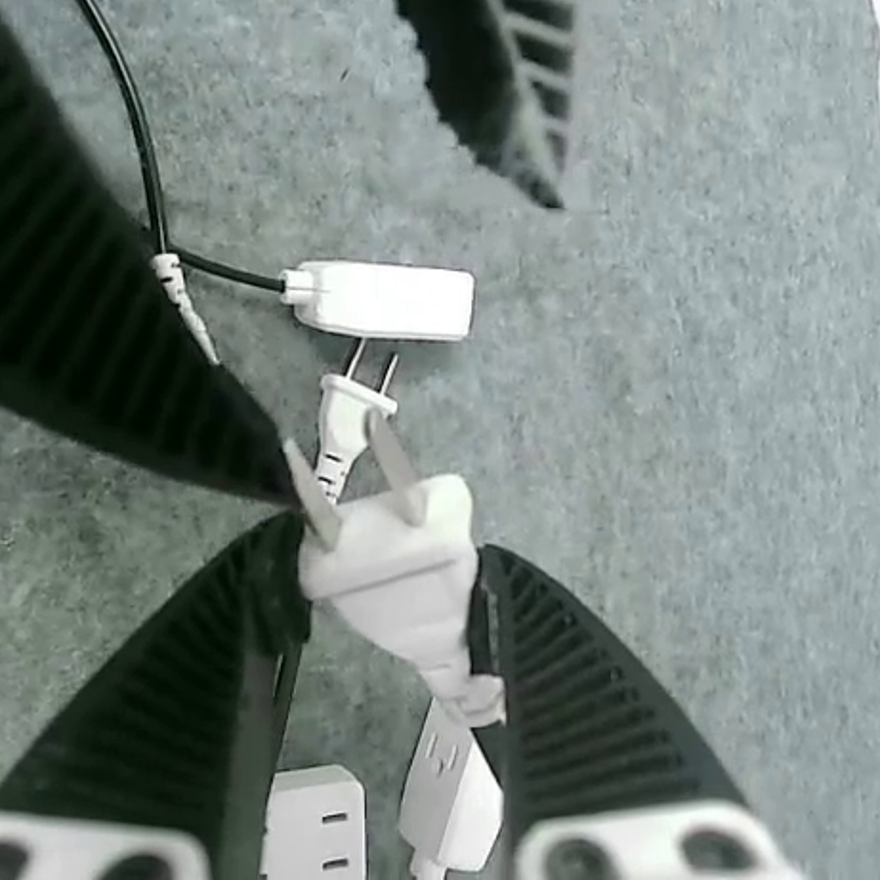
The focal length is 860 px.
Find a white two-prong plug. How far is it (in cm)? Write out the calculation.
Pixel: (392, 556)
Opposite edges: (303, 587), (476, 559)
Apparent size = √((476 - 303)² + (587 - 559)²) = 175 px
Actual size ≈ 2.4 cm
Depth = focal length · actual size / apparent size = 860 · 2.4 / 175 = 11.8 cm
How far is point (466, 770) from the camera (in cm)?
25.4
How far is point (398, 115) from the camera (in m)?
0.289
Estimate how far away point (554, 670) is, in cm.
9.9
